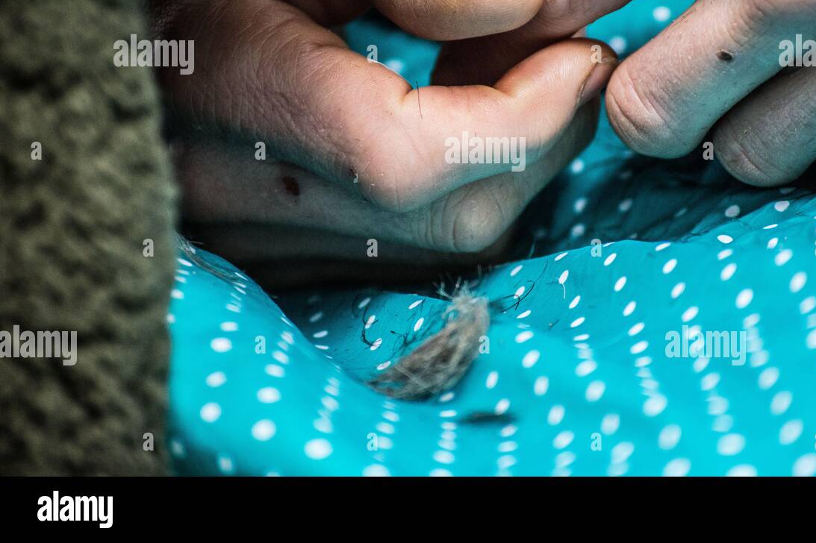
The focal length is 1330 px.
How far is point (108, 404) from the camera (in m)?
0.194
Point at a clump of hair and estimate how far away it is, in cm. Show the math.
Location: (440, 353)
Edges: (395, 397), (487, 300)
Span in the image = √((487 − 395)² + (397 − 300)²) = 134 px
Actual span ≈ 2.4 cm
Depth = focal length × actual span / span in the image = 1330 × 2.4 / 134 = 23.8 cm
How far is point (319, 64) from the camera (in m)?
0.260
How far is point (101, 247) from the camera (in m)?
0.192
